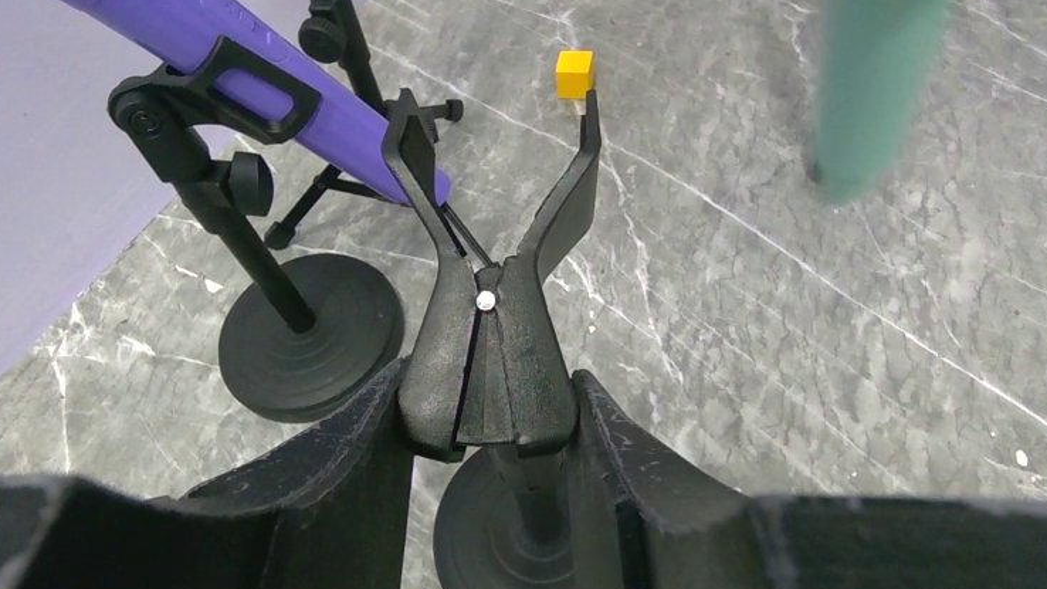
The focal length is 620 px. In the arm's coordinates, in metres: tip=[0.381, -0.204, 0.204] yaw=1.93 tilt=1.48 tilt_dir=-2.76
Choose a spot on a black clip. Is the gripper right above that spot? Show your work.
Black clip: at (487, 388)
Going straight down, the gripper lands at: (496, 379)
Gap right in the image ≈ 0.004 m
Gap up in the image ≈ -0.016 m
Image right, in the arm's axes = (cos(yaw), sin(yaw)) = (cos(1.93), sin(1.93)) = (-0.352, 0.936)
Image up, in the arm's axes = (-sin(yaw), cos(yaw)) = (-0.936, -0.352)
Move = gap right × image right + gap up × image up = 0.004 × (-0.352, 0.936) + (-0.016) × (-0.936, -0.352) = (0.014, 0.009) m
New position = tip + move = (0.381, -0.204) + (0.014, 0.009) = (0.395, -0.195) m
Length of the move = √(0.014² + 0.009²) = 0.017 m
Lined up (within 0.02 m)? 0.017 < 0.02, so yes
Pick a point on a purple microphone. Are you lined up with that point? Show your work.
Purple microphone: at (158, 2)
Going straight down, the gripper lands at: (496, 379)
Gap right in the image ≈ -0.112 m
Gap up in the image ≈ 0.125 m
Image right, in the arm's axes = (cos(yaw), sin(yaw)) = (cos(1.93), sin(1.93)) = (-0.352, 0.936)
Image up, in the arm's axes = (-sin(yaw), cos(yaw)) = (-0.936, -0.352)
Move = gap right × image right + gap up × image up = -0.112 × (-0.352, 0.936) + 0.125 × (-0.936, -0.352) = (-0.078, -0.149) m
New position = tip + move = (0.381, -0.204) + (-0.078, -0.149) = (0.303, -0.353) m
Length of the move = √((-0.078)² + (-0.149)²) = 0.168 m
Lined up (within 0.02 m)? 0.168 ≥ 0.02, so no
